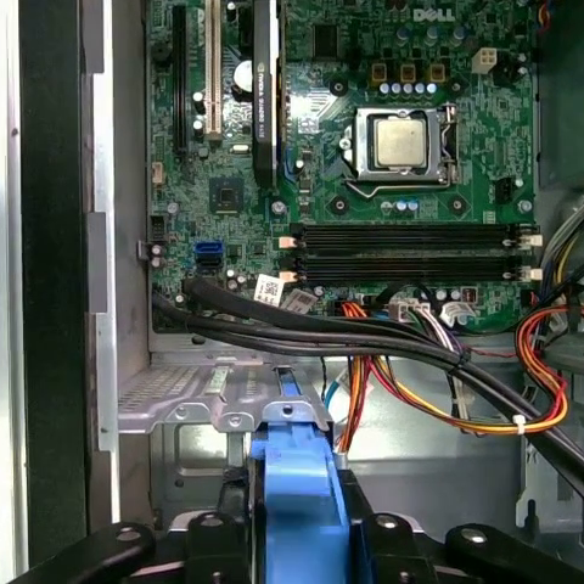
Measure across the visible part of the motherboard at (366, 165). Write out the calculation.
Physical span ~ 24.6 cm
Edge pixels: (149, 165), (533, 165)
Span in pixels = 533 - 149 = 384 px
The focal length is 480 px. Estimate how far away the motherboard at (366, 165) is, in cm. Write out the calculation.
Distance from the camera = focal length * physical span / span in pixels = 480 * 24.6 / 384 = 30.8 cm
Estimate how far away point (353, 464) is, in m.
0.324
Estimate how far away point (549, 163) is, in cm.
30.6
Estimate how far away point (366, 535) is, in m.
0.103
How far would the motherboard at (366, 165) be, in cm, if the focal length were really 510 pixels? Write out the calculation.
Distance from the camera = focal length * physical span / span in pixels = 510 * 24.6 / 384 = 32.7 cm
